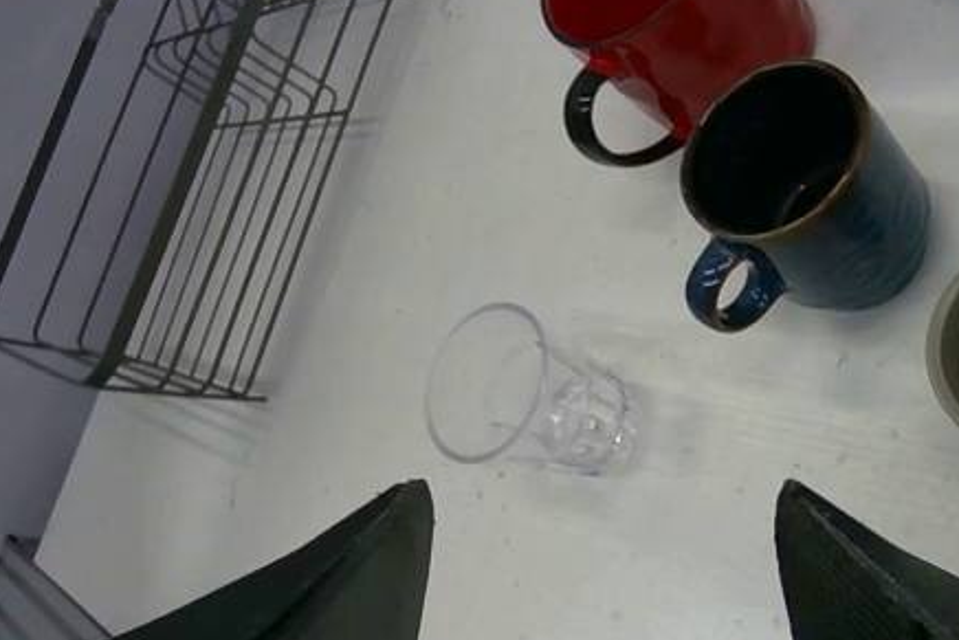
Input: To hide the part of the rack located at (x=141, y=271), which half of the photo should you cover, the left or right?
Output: left
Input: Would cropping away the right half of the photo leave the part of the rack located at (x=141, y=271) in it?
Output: yes
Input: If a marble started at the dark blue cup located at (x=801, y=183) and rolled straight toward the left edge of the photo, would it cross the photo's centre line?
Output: yes
